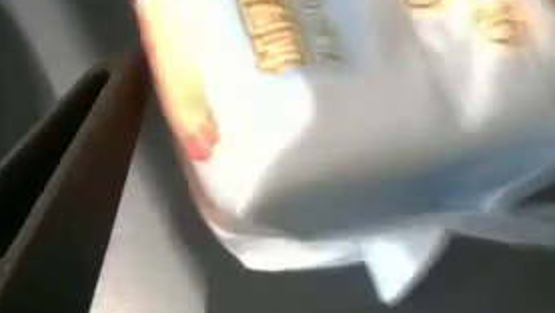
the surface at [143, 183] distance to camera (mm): 196
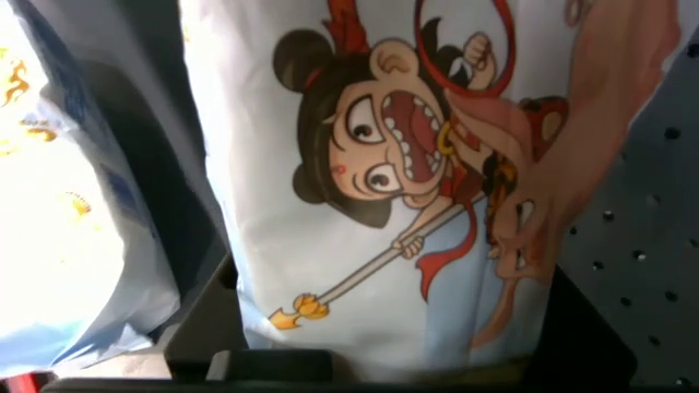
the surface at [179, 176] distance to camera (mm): 259
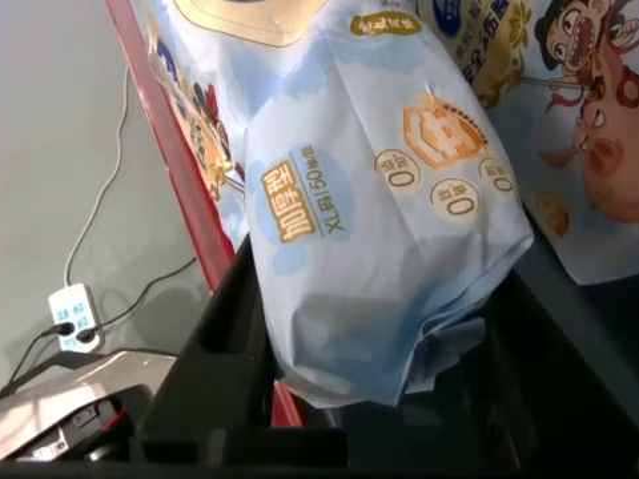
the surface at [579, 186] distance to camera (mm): 162
